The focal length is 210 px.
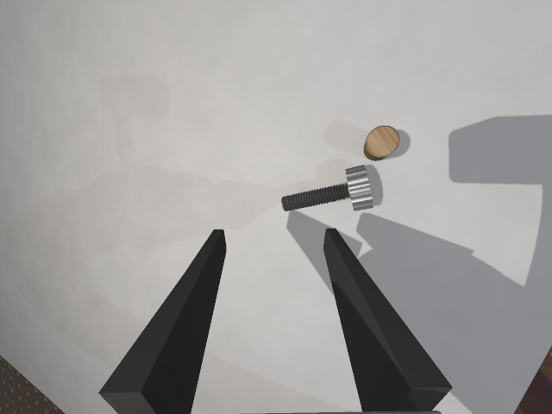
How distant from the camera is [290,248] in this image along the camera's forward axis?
0.775 feet

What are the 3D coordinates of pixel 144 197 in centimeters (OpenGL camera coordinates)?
(-19.1, 1.3, -30.5)

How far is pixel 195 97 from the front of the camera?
25.2 cm

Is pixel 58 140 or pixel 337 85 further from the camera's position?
pixel 58 140

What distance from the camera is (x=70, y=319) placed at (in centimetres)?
42.5

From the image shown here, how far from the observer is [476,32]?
6.26 inches

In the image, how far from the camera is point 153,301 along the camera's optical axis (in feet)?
1.080

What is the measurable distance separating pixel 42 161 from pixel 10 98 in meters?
0.138

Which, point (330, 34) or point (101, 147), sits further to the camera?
point (101, 147)

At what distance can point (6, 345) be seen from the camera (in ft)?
1.830

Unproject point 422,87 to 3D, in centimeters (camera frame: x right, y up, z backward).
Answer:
(12.2, 10.0, -17.5)

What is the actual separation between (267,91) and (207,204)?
150 millimetres

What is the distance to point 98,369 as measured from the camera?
1.354ft

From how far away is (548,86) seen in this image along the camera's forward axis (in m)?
0.150

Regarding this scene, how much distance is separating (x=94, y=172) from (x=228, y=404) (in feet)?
1.335

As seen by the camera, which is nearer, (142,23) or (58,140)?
(142,23)
